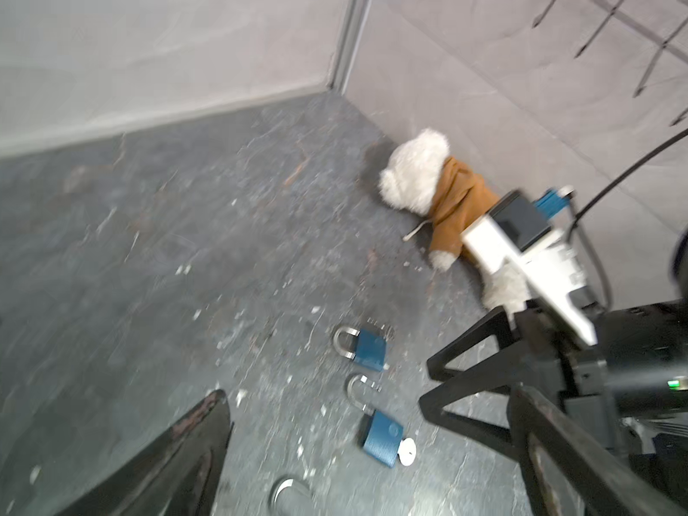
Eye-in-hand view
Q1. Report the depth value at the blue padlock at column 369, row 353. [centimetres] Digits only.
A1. 33.0

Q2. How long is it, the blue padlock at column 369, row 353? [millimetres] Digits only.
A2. 65

